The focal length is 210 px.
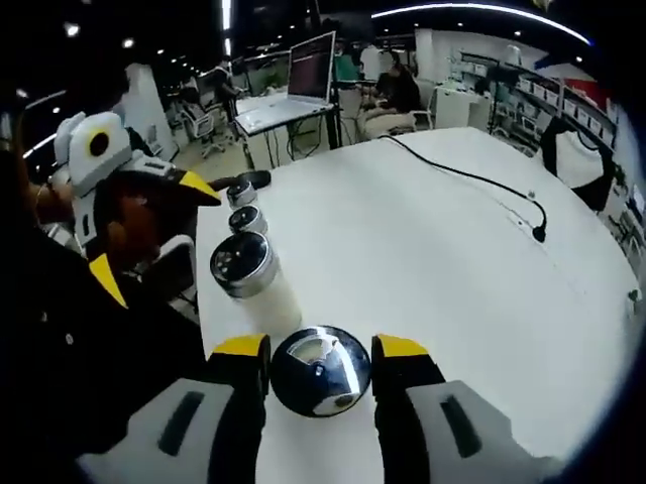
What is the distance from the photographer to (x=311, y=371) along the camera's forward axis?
0.095 meters

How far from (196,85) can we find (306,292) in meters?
4.849

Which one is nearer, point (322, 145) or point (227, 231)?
point (227, 231)

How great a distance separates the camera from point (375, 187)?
419mm

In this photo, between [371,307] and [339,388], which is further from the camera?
[371,307]

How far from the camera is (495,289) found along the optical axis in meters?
0.222

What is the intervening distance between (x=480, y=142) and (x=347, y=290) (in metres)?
0.823

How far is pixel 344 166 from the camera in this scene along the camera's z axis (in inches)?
19.60

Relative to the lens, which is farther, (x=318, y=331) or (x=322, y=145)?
(x=322, y=145)

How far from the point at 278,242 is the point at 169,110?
5.347m

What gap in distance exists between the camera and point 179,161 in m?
3.414

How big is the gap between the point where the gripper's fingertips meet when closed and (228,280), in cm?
8.5

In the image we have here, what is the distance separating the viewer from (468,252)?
27.4cm

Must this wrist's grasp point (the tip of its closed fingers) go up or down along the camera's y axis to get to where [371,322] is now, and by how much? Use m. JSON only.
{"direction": "down", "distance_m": 0.039}

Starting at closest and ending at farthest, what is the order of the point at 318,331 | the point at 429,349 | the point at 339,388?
1. the point at 339,388
2. the point at 318,331
3. the point at 429,349

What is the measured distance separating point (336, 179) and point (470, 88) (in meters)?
5.610

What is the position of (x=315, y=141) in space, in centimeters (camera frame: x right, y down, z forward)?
(-6.1, -115.1, 226.3)

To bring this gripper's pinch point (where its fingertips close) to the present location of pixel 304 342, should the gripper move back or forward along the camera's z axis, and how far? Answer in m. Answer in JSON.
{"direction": "back", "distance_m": 0.020}

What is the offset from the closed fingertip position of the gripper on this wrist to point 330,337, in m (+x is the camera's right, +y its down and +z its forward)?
(-0.006, -0.002, -0.018)

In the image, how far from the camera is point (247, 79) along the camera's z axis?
317.3cm

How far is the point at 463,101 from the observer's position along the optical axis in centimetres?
214.5

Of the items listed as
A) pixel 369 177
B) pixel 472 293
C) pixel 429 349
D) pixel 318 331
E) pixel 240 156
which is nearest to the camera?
pixel 318 331

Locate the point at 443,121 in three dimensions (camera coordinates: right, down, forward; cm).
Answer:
(194.0, -189.3, 254.7)

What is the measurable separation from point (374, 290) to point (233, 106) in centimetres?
354.1

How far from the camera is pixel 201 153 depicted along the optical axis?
10.892ft

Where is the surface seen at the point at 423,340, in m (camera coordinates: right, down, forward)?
(0.117, 0.113, 0.202)
